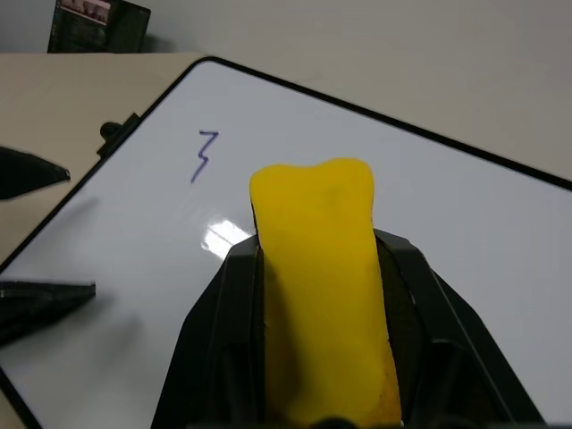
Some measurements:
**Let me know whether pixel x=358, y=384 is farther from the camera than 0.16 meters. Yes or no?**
No.

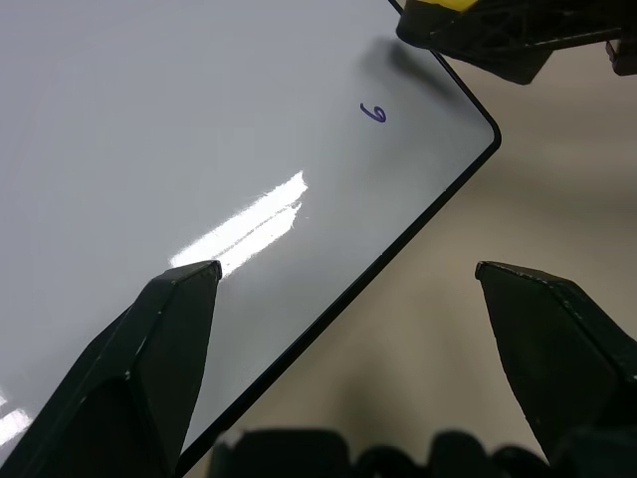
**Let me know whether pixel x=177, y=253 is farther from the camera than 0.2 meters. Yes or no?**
No.

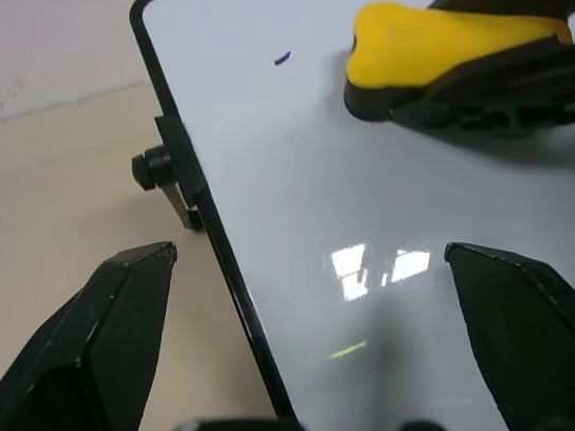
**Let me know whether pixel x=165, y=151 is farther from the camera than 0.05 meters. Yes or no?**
Yes.

